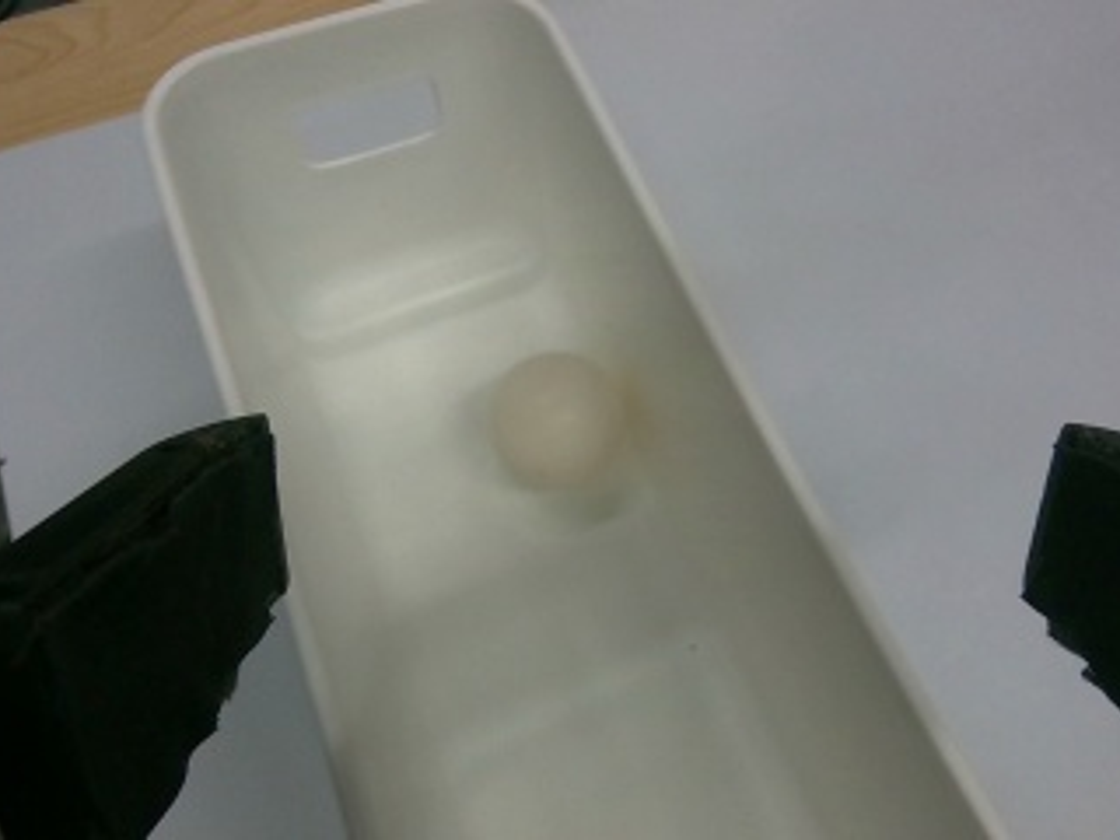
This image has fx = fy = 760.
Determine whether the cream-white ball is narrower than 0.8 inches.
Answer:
No.
